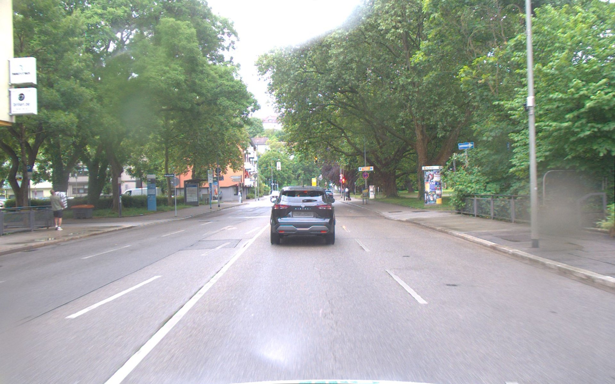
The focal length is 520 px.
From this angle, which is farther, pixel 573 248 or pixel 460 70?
pixel 460 70

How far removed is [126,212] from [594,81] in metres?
30.0

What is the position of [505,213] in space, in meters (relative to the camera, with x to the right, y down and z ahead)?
(8.88, 1.07, 23.81)

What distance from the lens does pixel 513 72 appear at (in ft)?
76.6

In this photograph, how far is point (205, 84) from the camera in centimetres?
3272

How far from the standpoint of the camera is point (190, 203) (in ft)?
180

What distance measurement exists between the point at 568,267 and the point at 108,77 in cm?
2869

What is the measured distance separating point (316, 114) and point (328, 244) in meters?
37.7

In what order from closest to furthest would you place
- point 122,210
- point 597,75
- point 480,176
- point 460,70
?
point 597,75 → point 460,70 → point 480,176 → point 122,210

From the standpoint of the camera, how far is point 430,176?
3673 cm

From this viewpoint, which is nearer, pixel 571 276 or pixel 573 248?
pixel 571 276

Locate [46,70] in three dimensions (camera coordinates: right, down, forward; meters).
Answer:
(-13.98, -5.93, 27.21)

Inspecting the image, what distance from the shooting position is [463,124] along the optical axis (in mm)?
42151

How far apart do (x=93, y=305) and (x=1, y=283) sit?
3.59 m

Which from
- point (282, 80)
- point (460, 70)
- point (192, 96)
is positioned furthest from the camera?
point (282, 80)

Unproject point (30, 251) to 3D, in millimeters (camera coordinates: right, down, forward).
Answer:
(-8323, 1769, 15290)

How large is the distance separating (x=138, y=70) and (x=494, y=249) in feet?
79.0

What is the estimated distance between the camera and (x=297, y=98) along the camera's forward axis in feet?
148

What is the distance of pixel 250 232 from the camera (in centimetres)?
1852

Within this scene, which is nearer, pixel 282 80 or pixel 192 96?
pixel 192 96

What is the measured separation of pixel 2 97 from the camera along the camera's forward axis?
56.0 feet

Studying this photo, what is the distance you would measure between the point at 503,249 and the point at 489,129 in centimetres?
1331

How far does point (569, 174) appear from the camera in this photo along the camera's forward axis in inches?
753
